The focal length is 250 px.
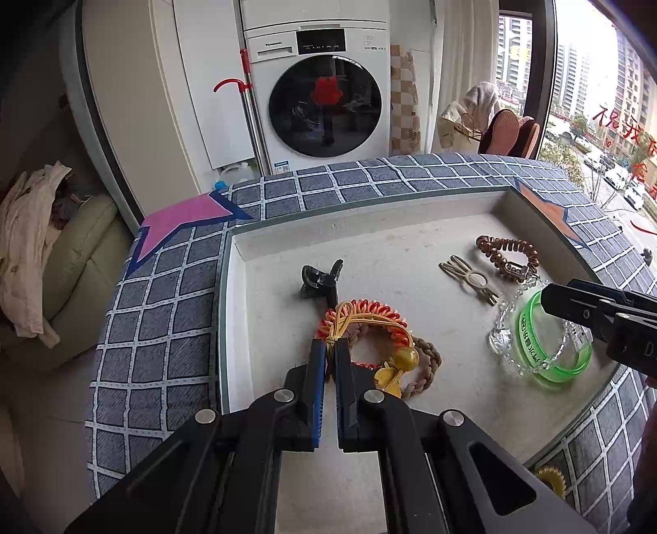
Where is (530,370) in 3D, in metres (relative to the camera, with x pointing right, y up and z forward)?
(0.132, -0.059, 0.122)

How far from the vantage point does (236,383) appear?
0.123 meters

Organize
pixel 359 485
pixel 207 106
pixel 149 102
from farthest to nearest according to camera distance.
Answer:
pixel 207 106 → pixel 149 102 → pixel 359 485

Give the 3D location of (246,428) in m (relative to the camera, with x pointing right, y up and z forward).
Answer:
(-0.024, -0.042, 0.061)

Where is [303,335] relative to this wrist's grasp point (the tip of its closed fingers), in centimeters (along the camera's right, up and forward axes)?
(-1.8, 0.0, 3.0)

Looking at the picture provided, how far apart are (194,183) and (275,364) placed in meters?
0.838

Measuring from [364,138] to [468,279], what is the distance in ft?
3.589

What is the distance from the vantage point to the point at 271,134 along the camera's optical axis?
93.7cm

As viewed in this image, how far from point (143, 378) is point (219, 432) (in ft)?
0.474

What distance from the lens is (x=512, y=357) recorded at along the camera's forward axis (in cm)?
13.2

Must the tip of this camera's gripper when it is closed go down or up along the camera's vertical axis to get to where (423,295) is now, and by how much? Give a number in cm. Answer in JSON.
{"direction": "up", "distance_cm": 2.5}

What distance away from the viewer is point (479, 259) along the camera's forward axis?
191 mm

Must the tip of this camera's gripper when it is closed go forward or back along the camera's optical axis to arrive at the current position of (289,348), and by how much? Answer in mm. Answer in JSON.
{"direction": "forward", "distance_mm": 25}

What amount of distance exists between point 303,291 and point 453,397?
123mm

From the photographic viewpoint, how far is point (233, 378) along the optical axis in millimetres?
121

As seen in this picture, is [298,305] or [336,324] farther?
[298,305]

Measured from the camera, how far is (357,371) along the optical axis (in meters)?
0.094

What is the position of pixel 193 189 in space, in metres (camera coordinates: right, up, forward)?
(-0.487, 0.322, 0.759)

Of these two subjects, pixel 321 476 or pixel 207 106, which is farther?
pixel 207 106

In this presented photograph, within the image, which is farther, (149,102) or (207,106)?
(207,106)

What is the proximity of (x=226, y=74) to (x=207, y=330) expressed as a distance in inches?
41.54

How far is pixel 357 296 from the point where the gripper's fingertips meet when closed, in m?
0.055

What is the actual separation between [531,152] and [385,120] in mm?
682

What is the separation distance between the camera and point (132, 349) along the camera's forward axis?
0.534 feet

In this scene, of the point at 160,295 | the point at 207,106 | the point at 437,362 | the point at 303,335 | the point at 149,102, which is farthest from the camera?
the point at 207,106

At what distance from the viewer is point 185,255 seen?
22.9 cm

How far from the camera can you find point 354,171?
0.300 meters
